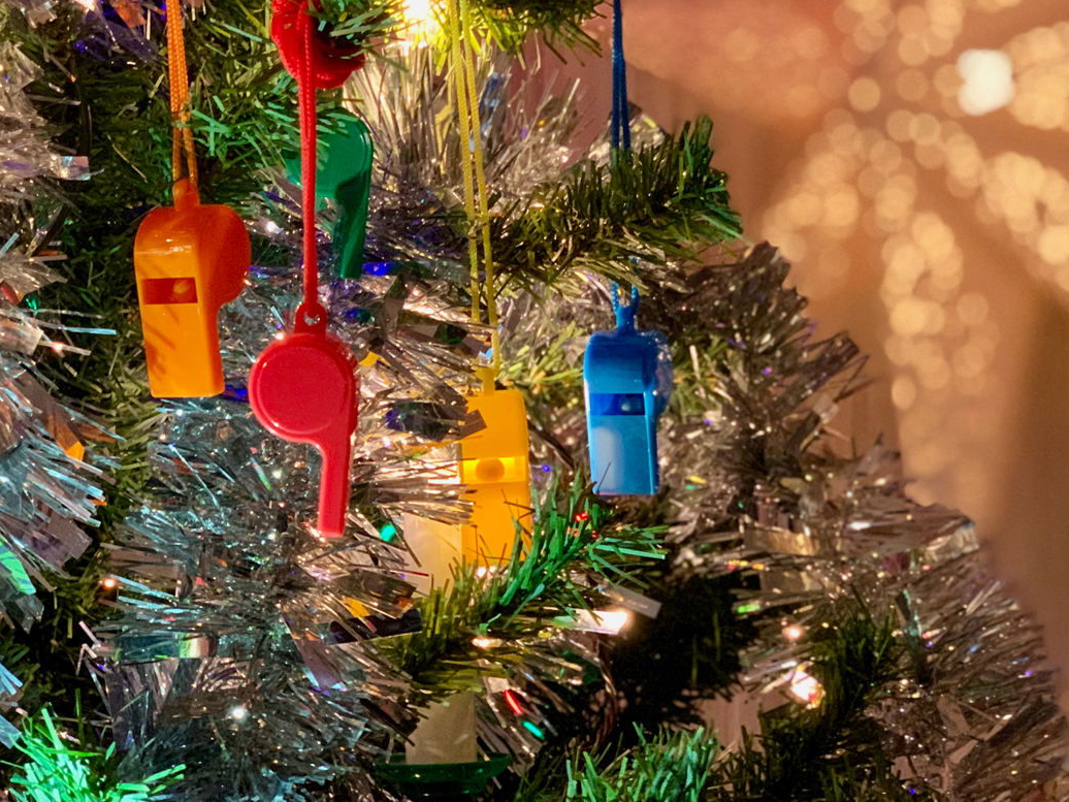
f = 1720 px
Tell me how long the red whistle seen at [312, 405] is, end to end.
roughly 5.2cm
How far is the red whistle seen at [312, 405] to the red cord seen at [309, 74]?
roughly 7.4cm
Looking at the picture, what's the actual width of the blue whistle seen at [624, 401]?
roughly 2.2cm
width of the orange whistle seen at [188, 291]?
roughly 2.2cm
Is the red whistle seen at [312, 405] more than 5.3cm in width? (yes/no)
no
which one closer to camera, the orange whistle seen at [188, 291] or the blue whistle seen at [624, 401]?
the orange whistle
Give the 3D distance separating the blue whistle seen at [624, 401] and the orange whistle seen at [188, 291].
roughly 13.7cm
